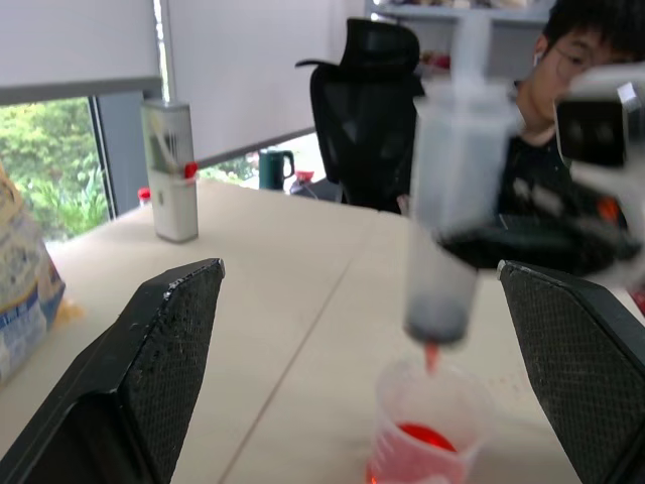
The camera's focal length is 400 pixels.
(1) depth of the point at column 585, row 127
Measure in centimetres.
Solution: 20.1cm.
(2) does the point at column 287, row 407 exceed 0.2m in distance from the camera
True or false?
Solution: True.
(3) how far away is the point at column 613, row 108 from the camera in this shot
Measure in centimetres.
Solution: 18.6cm.
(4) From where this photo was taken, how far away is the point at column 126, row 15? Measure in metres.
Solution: 0.818m.
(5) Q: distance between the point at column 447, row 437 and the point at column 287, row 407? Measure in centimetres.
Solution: 13.7cm.
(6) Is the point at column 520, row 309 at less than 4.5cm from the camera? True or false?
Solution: False.
